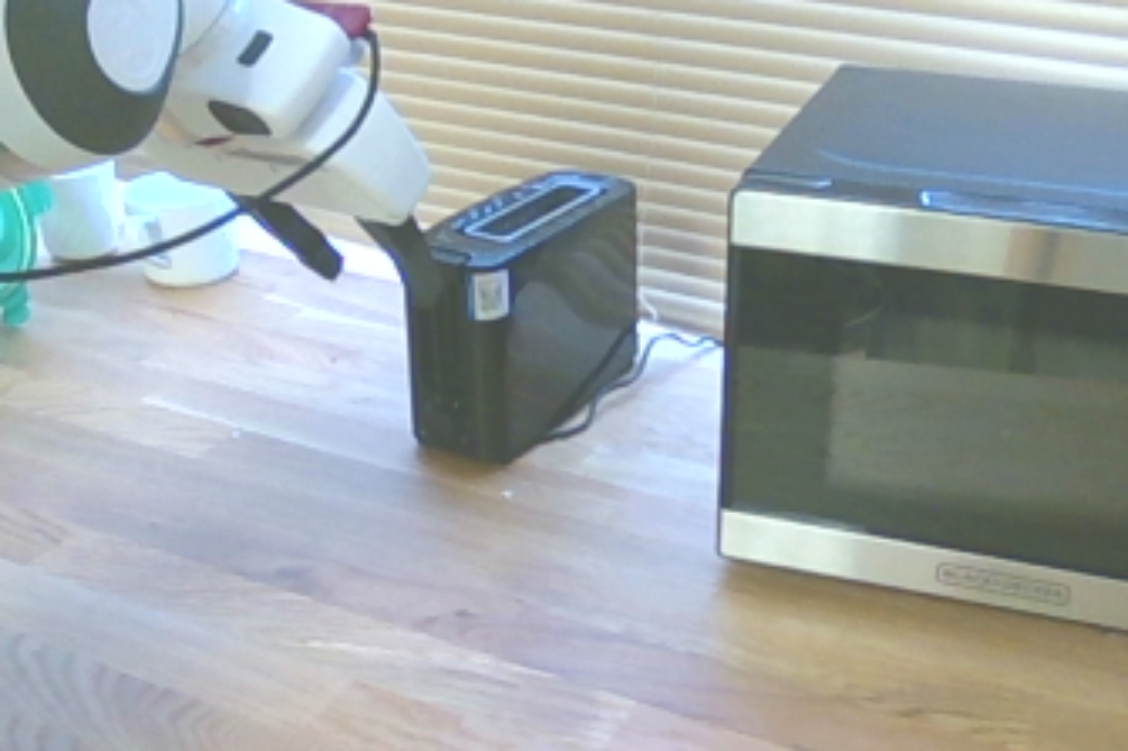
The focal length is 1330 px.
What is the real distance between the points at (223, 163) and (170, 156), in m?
0.048
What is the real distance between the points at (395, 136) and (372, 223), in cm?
7.5
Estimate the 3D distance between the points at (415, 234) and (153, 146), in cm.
15.9
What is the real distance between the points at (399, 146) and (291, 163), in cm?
6.5
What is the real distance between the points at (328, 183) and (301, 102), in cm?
7.0
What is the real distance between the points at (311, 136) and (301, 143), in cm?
0.8
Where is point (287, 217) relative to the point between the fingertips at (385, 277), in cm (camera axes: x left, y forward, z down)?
5.4, -2.5, -3.3
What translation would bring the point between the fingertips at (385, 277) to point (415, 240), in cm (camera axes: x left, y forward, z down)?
-3.1, -6.4, -1.2
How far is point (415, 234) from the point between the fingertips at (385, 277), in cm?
7.5
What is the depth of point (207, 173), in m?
0.760
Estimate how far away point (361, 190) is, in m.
0.687
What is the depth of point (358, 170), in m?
0.661
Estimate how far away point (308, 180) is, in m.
0.707
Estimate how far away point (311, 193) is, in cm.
72.0
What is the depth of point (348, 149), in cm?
65.5
